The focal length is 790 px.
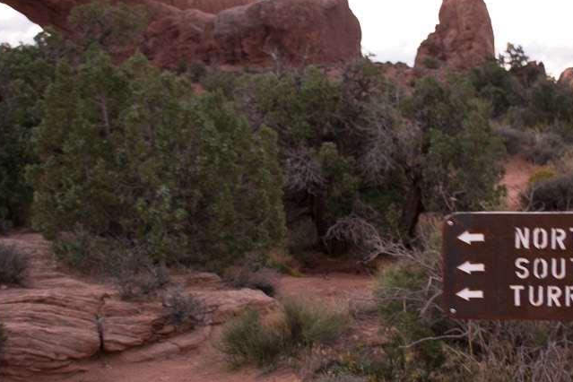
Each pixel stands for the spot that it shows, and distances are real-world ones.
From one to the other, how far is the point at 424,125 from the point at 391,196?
1.33 metres

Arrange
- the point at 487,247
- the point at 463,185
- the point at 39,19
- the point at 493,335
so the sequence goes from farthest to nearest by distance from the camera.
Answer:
1. the point at 39,19
2. the point at 463,185
3. the point at 493,335
4. the point at 487,247

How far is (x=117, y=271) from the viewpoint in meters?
9.31

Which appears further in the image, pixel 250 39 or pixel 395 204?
pixel 250 39

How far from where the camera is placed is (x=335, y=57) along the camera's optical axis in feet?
131

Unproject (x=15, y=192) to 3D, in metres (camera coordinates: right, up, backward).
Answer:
(-4.52, -0.03, -13.72)

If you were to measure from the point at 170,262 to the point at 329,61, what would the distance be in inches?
1185

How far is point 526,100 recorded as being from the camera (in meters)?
32.4

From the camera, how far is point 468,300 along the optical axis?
311 cm

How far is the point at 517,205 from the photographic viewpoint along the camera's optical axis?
14.8 m

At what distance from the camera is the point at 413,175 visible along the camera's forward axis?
13.2 meters

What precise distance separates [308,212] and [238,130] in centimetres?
357

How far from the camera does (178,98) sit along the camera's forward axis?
10.9m

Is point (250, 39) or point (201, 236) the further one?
point (250, 39)

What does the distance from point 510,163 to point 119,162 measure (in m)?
14.0

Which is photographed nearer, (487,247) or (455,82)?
(487,247)

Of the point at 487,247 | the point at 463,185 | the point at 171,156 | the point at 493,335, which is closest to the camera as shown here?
the point at 487,247

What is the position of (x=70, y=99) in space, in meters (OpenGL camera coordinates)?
(-2.86, 1.21, -10.87)

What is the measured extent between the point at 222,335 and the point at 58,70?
5.27m

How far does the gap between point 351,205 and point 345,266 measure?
104 cm

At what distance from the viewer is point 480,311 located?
309cm

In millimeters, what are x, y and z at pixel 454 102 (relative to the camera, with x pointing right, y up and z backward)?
(2793, 1474, -13115)

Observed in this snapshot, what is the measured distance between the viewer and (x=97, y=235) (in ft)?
33.6
